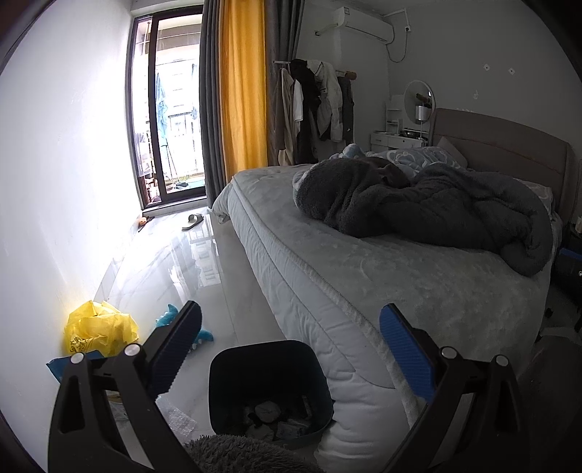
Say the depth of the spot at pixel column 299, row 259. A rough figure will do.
Depth: 461 mm.
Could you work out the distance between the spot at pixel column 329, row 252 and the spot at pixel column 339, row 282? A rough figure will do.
~91 mm
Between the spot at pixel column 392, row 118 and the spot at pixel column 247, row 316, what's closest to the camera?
That would be the spot at pixel column 247, row 316.
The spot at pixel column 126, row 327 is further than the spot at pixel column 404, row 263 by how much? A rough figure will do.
My estimate is 243 mm.
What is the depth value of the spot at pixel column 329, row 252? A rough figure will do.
That's 454 mm.
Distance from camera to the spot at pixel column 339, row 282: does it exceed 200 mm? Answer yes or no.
yes
